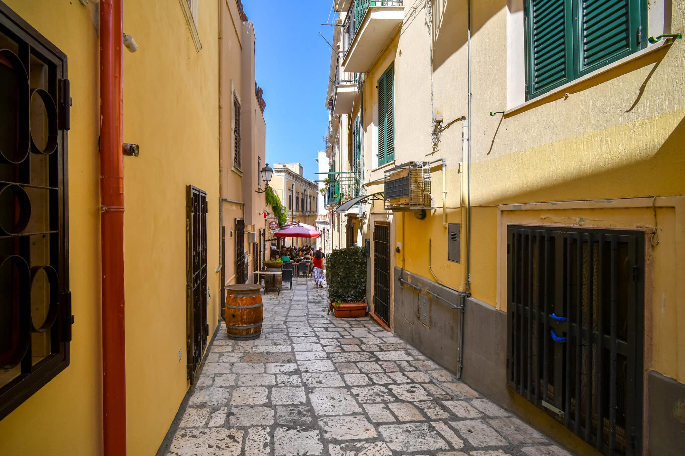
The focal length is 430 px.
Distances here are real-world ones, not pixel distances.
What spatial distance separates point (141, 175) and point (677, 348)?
13.2 ft

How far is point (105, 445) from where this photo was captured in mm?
2465

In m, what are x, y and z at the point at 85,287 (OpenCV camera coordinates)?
(-1.36, 0.32, 2.29)

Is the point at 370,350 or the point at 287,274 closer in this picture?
the point at 370,350

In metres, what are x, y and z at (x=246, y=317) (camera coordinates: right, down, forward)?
(-1.73, 1.62, 7.79)

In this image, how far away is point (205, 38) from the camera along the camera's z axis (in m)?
7.24

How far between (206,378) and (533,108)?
5.20 meters

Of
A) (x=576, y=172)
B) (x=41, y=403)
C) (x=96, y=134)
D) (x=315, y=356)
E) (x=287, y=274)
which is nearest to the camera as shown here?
(x=41, y=403)

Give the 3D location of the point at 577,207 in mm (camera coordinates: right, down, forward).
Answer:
(2061, -179, 3771)

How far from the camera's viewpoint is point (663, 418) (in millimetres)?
2922

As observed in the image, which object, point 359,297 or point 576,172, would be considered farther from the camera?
point 359,297

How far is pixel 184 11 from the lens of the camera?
5305mm

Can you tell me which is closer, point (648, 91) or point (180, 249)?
point (648, 91)

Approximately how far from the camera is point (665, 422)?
290cm

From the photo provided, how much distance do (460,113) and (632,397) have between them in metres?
4.16

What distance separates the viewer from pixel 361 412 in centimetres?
481

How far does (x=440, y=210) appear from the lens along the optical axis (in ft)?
22.7

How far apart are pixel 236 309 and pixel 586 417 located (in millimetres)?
5784

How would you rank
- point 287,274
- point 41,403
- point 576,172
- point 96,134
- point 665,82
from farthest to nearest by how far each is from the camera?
point 287,274 > point 576,172 > point 665,82 > point 96,134 > point 41,403

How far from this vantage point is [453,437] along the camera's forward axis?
14.0ft

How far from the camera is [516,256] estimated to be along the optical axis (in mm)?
4695

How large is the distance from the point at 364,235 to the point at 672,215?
9972 millimetres

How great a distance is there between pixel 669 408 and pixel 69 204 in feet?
12.6
